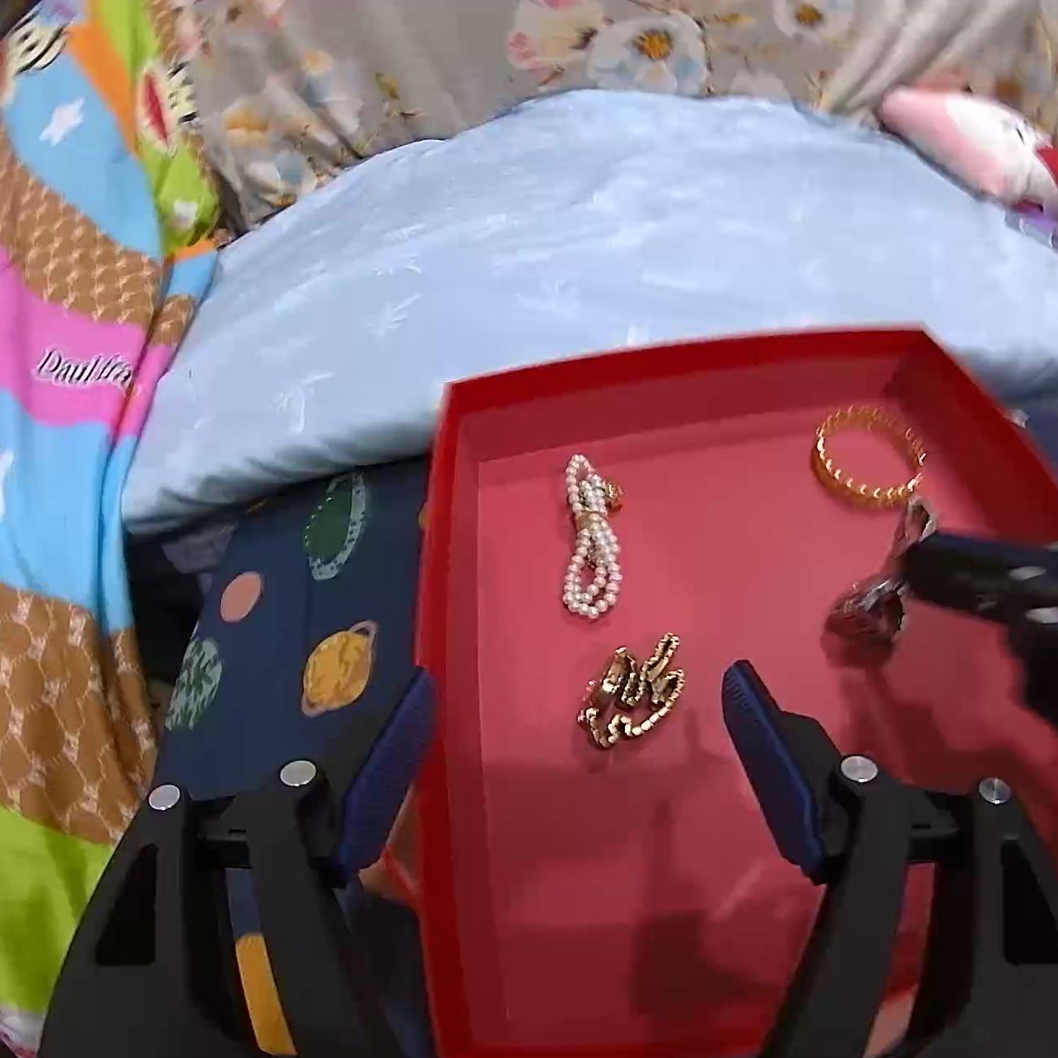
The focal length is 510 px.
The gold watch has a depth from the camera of 6.0 inches.
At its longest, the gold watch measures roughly 1.8 inches.
